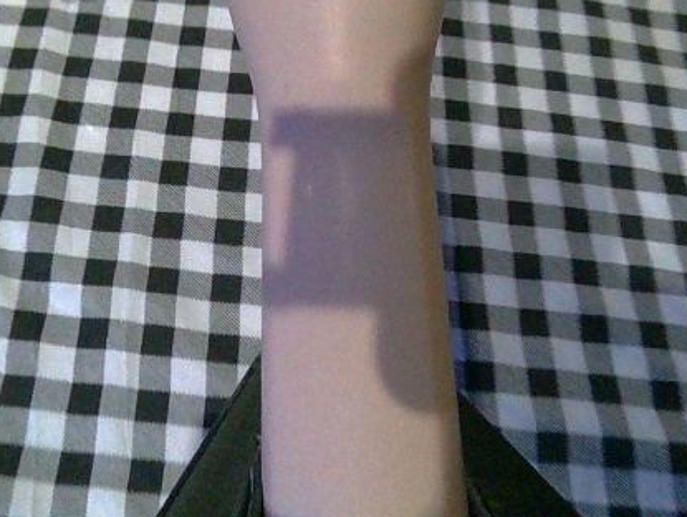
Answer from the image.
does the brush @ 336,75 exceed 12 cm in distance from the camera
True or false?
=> False.
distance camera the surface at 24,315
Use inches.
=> 8.0 in.
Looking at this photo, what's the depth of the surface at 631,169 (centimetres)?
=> 26.4 cm.
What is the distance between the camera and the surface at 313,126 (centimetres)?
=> 8.2 cm.
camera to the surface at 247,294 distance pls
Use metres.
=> 0.220 m.
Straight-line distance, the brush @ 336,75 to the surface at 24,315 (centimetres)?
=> 16.3 cm.
